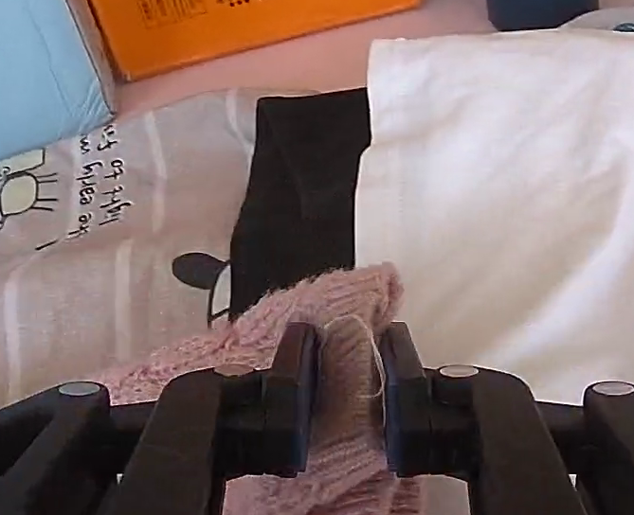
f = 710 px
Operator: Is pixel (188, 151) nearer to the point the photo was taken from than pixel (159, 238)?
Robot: no
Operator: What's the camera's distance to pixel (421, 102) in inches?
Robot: 10.4 inches
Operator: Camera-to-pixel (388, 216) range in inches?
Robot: 9.3 inches
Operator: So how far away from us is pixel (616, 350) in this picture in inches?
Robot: 7.0 inches
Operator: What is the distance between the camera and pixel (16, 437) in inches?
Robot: 3.3 inches
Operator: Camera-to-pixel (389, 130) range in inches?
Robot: 10.4 inches
